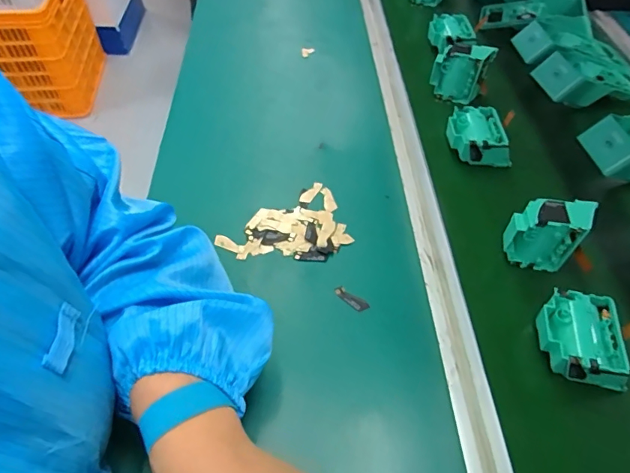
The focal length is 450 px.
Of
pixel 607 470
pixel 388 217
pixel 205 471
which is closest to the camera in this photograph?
pixel 205 471

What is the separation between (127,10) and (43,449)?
2.272m

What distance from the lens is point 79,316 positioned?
0.273 metres

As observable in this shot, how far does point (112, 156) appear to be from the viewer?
0.382 m

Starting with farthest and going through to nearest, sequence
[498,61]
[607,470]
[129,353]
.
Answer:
[498,61] → [607,470] → [129,353]

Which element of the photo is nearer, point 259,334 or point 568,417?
point 259,334

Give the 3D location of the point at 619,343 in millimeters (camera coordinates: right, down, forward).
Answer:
(267, 93, 382)

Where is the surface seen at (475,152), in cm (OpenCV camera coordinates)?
(20.0, -10.5, 55.1)

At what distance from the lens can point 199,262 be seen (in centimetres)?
36.9

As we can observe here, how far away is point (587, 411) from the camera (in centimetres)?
39.5

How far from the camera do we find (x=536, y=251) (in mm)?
457

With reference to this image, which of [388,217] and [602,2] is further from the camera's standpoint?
[602,2]

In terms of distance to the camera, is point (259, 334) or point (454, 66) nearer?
point (259, 334)

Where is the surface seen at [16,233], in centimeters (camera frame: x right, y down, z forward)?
(-15.7, -0.1, 24.3)

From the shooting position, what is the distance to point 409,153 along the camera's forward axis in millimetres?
578

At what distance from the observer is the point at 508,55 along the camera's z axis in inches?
29.11

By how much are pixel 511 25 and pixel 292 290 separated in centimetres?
65.6

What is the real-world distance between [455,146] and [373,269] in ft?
0.703

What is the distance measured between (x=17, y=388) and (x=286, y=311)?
0.259 metres

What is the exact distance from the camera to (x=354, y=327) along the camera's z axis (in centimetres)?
44.0

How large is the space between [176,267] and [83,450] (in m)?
0.134

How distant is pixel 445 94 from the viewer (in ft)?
2.161

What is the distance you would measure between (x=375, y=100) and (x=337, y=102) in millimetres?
54
